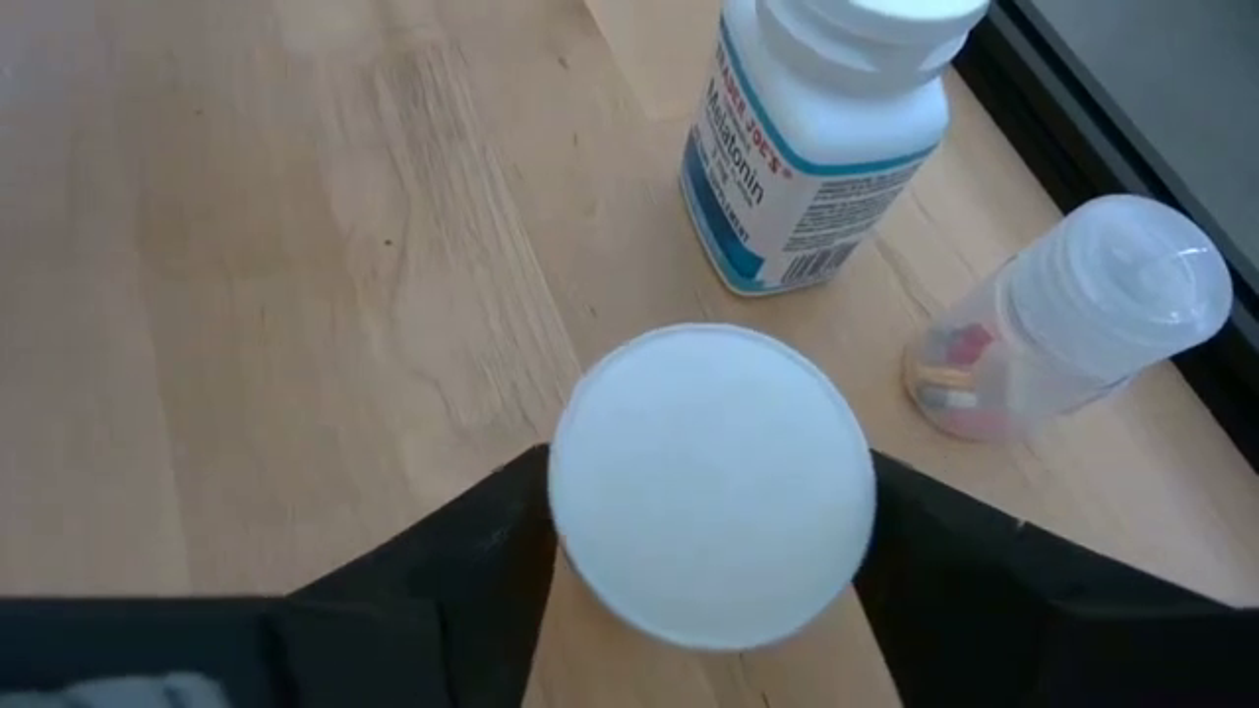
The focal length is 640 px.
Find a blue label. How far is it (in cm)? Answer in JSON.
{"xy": [768, 181], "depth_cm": 13.4}
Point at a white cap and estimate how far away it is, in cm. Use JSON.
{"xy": [713, 482], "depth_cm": 8.2}
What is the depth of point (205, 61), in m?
0.185
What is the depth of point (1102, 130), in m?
0.191
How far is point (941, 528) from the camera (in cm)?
7.3
